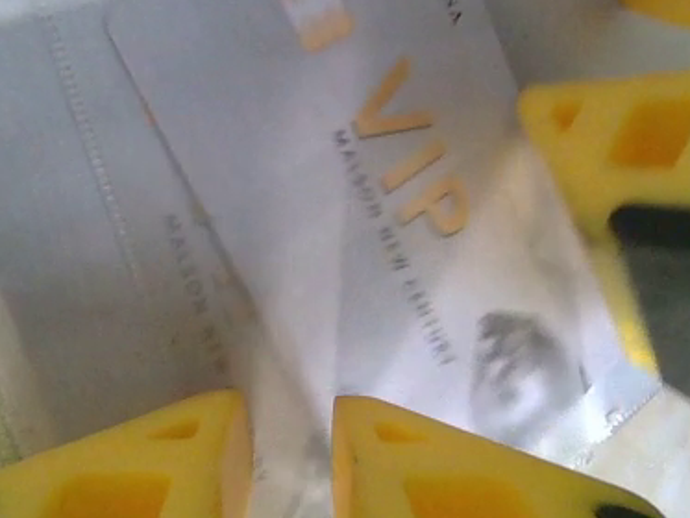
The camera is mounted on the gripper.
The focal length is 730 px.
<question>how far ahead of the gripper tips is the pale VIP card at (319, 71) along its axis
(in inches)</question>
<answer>0.9</answer>
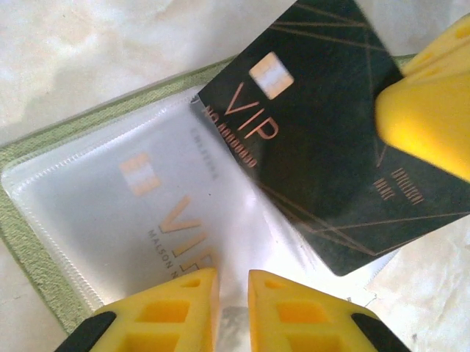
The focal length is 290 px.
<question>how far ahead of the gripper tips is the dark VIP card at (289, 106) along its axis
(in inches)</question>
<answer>0.7</answer>
